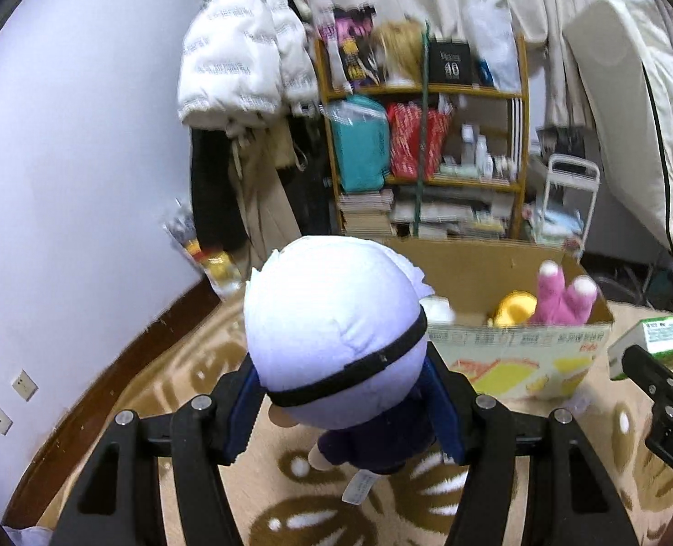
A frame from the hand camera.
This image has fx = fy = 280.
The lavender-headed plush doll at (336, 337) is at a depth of 3.3 inches.
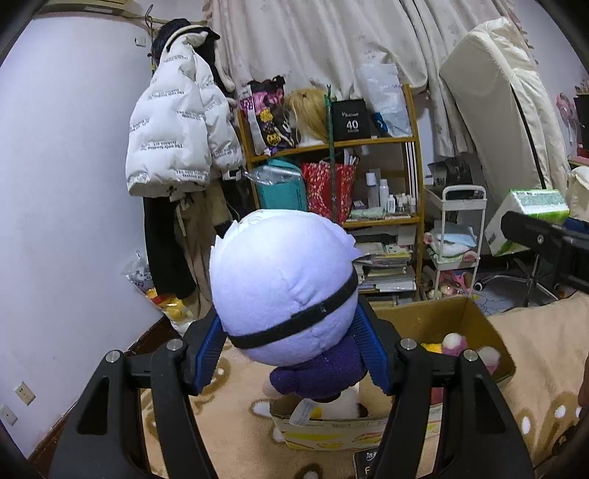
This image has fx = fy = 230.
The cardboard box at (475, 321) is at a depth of 8.1 inches.
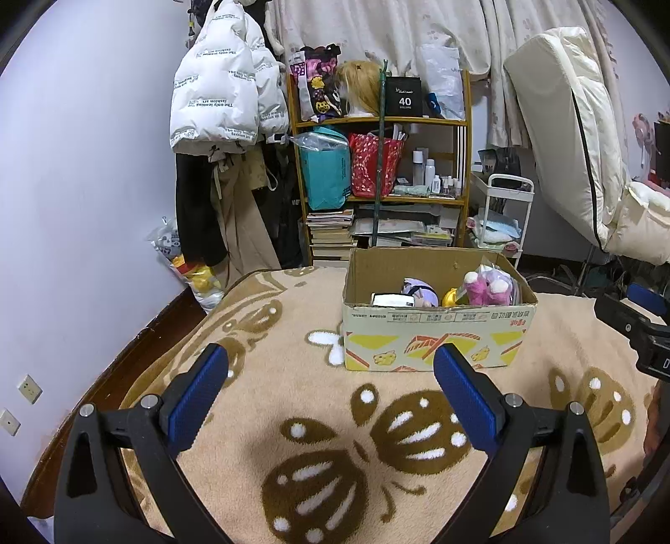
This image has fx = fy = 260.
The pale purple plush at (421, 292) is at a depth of 13.5 inches.
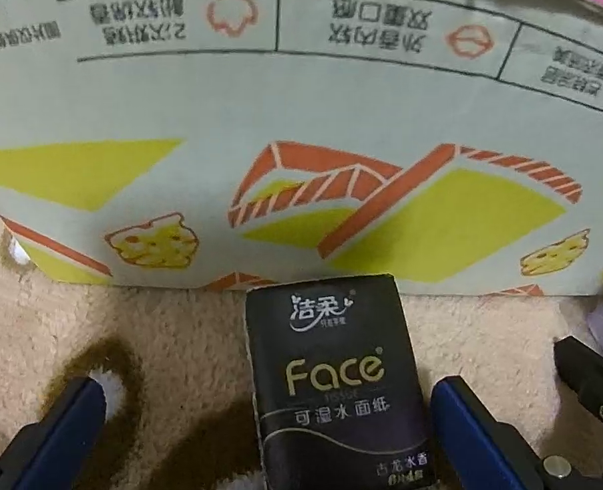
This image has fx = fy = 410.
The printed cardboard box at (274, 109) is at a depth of 2.9 inches.
